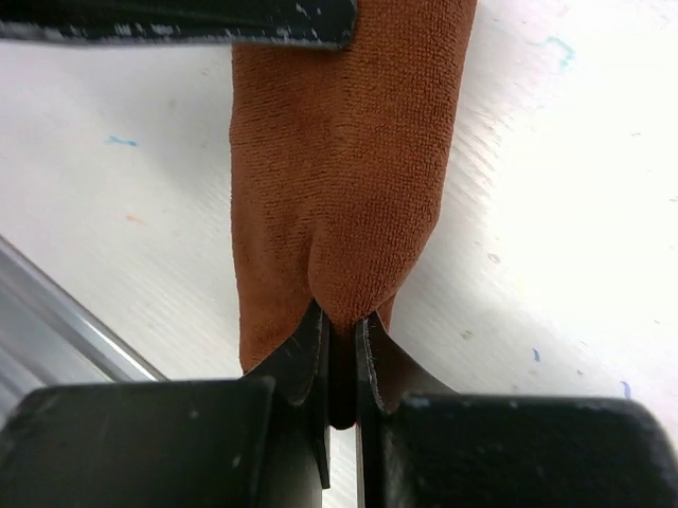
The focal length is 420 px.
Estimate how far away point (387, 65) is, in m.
0.116
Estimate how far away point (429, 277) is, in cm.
18.3
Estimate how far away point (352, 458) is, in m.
0.201
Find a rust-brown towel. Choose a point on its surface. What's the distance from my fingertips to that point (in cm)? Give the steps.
Where the fingertips would meet: pixel (343, 310), depth ≈ 14.9 cm
Rust-brown towel: pixel (342, 134), depth ≈ 12.1 cm
Forward = object depth − fingertip depth = 12.1 − 14.9 = -2.8 cm
Right of the fingertips ≈ 0.0 cm
Down from the fingertips ≈ -5.4 cm
Straight-line distance = √(forward² + right² + down²) = √((-2.8)² + 0.0² + (-5.4)²) = 6.1 cm
